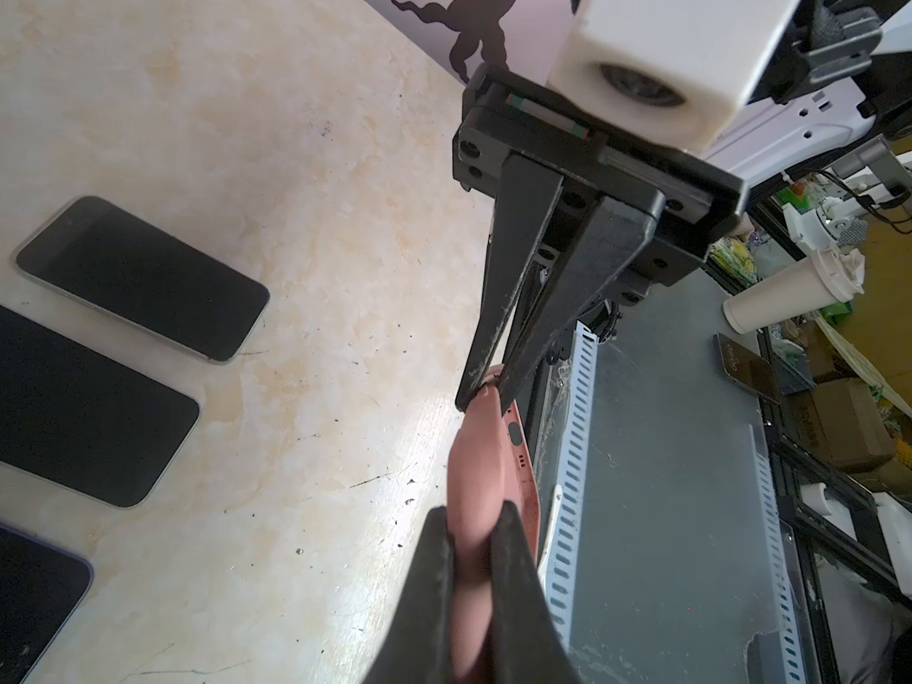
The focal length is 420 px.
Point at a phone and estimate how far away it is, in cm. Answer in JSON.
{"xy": [97, 253], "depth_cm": 30.1}
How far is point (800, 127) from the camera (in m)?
0.36
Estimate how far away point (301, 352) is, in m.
0.35
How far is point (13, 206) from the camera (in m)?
0.29
